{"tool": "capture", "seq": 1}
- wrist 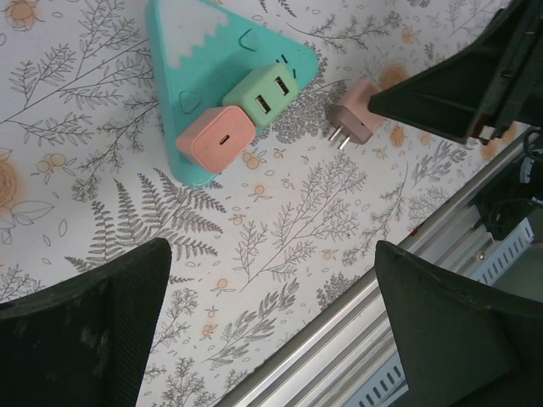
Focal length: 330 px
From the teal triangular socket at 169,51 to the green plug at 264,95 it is seven centimetres.
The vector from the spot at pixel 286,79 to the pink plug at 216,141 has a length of six centimetres.
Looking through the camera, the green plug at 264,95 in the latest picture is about twenty-one centimetres away.
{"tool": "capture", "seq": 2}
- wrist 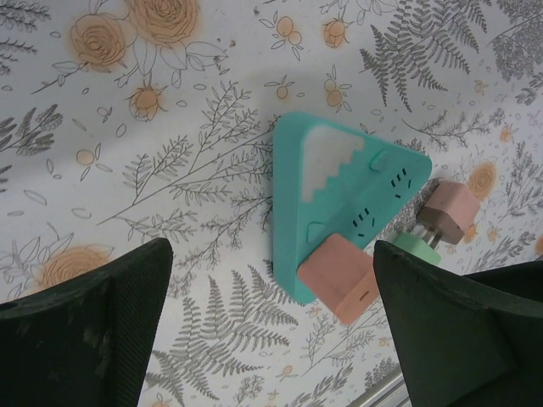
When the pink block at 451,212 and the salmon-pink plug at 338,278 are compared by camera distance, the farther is the pink block.
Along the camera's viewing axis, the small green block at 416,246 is twenty-nine centimetres out.
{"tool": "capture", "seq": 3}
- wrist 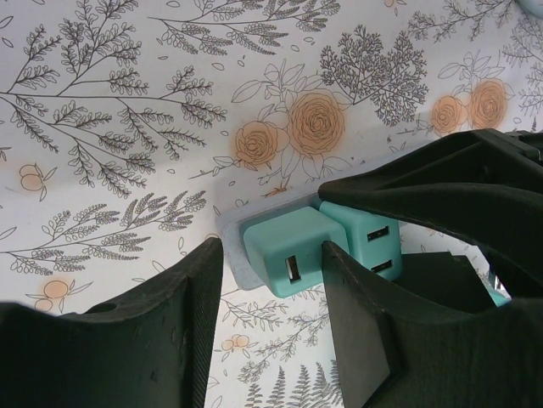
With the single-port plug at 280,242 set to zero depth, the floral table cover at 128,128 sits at three centimetres.
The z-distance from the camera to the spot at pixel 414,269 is seventeen centimetres.
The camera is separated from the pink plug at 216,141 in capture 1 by twenty centimetres.
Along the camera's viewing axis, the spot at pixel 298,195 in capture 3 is twenty-one centimetres out.
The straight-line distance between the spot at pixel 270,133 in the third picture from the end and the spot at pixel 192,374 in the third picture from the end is twenty-two centimetres.
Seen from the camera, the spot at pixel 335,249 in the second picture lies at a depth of twenty-one centimetres.
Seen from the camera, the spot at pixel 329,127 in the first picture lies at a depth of thirty-two centimetres.
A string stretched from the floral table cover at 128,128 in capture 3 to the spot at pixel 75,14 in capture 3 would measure six centimetres.
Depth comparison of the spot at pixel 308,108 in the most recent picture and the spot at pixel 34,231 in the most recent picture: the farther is the spot at pixel 308,108 in the most recent picture.
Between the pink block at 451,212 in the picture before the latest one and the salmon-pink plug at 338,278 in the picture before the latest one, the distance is fifteen centimetres.
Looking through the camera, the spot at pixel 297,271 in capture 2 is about twenty-three centimetres away.
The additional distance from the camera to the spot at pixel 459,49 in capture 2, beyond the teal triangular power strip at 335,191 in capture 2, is seven centimetres.
